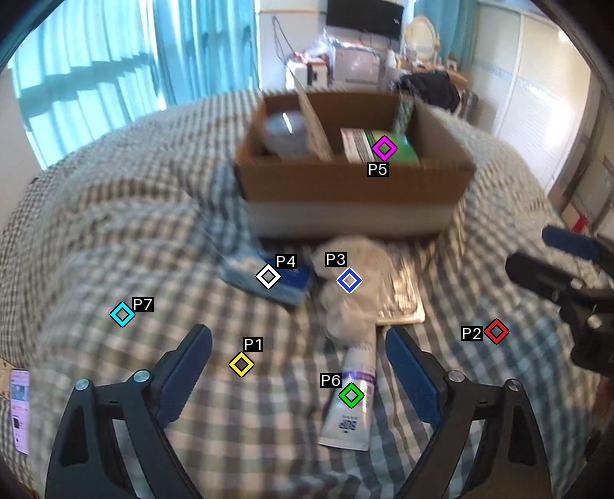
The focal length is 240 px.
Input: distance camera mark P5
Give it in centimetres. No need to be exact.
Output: 21cm.
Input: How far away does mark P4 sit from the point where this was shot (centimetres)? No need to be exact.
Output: That's 19cm.
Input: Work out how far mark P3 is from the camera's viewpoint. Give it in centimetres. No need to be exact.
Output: Approximately 18cm.
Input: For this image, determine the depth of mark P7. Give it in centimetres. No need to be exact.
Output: The depth is 13cm.
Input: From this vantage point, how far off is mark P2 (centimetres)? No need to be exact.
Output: 14cm or so.
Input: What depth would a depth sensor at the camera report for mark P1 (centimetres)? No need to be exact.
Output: It's about 15cm away.
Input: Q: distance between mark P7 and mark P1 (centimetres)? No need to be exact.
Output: Roughly 9cm.
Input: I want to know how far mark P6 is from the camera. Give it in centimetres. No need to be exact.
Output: Somewhere near 14cm.
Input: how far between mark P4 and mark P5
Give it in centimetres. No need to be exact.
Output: My estimate is 17cm.
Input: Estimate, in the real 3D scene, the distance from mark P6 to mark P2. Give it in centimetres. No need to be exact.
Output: roughly 13cm
